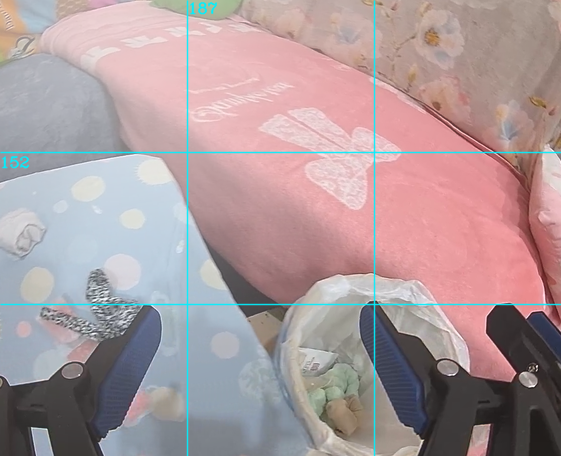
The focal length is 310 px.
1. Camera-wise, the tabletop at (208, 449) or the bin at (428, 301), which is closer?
tabletop
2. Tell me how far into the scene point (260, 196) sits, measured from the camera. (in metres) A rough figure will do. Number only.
0.45
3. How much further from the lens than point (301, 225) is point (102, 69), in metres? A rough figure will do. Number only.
0.10
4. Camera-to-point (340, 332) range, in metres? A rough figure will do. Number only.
0.48
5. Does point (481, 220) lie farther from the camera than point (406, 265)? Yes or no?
yes
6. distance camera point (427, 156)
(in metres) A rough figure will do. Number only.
0.63
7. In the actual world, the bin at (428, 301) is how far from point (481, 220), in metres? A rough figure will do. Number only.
0.29
